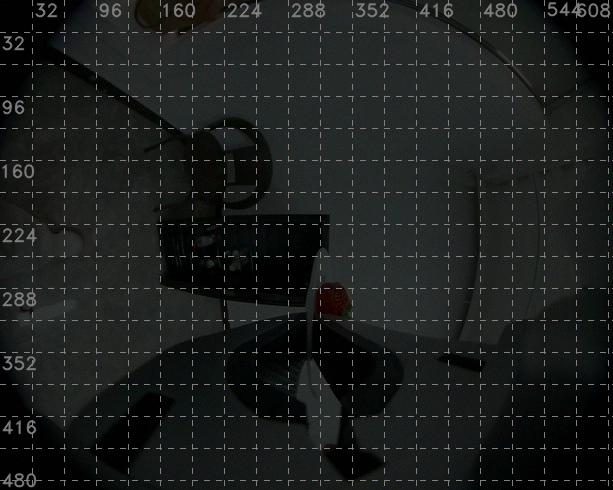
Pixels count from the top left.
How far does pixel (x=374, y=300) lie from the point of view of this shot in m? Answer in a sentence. Measured from the camera, pixel (x=374, y=300) is 1.227m away.
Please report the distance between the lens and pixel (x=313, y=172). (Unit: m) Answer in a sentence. The range from the camera to pixel (x=313, y=172) is 1.151m.
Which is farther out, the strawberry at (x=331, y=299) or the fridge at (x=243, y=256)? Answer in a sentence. From the camera's viewpoint, the farther of the strawberry at (x=331, y=299) and the fridge at (x=243, y=256) is the fridge.
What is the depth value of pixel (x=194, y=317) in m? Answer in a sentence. Judging by eye, pixel (x=194, y=317) is 0.973m from the camera.
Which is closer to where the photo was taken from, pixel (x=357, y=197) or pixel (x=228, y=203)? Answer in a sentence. Between pixel (x=357, y=197) and pixel (x=228, y=203), the one closer to the camera is pixel (x=228, y=203).
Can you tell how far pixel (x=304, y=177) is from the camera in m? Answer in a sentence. The z-distance from the camera to pixel (x=304, y=177) is 1.164m.
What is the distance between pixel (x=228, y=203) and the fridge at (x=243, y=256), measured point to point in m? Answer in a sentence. Pixel (x=228, y=203) and the fridge at (x=243, y=256) are 0.354m apart.
